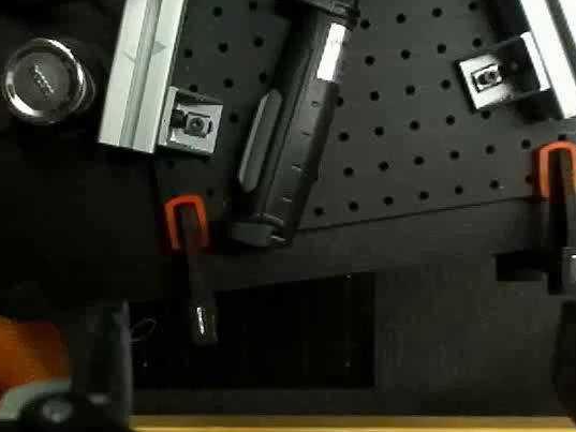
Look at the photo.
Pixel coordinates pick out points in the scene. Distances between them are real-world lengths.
Distance (the point at (176, 205), the point at (73, 66)): 0.123m
depth to the point at (319, 427): 0.620m
estimated depth of the point at (186, 177): 0.582m
range the point at (61, 263) to the point at (186, 177): 0.117m
range to the point at (176, 205): 0.577m
the point at (540, 56) z distance from camera: 0.571m
distance between the point at (324, 225) and the point at (540, 56): 0.189m
